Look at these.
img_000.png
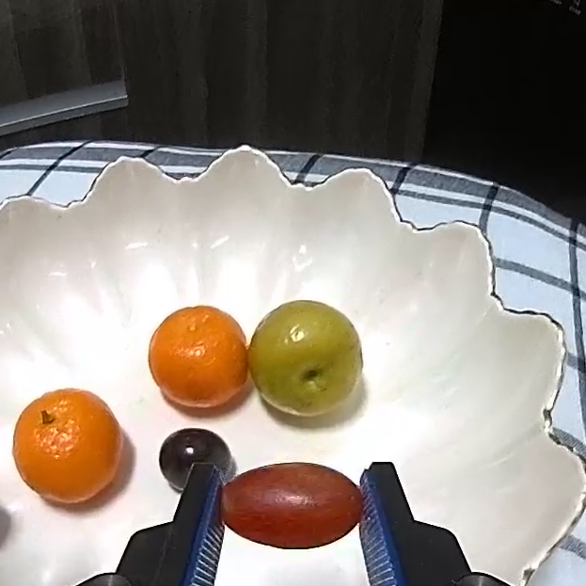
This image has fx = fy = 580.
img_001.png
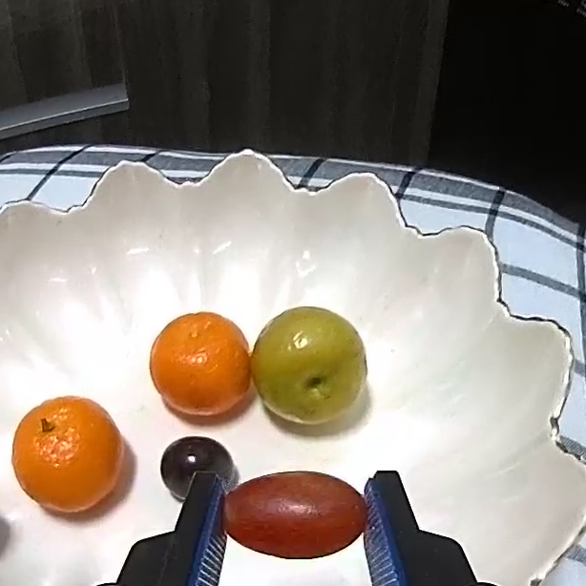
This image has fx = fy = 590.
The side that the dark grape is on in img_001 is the left.
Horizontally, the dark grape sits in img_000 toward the left.
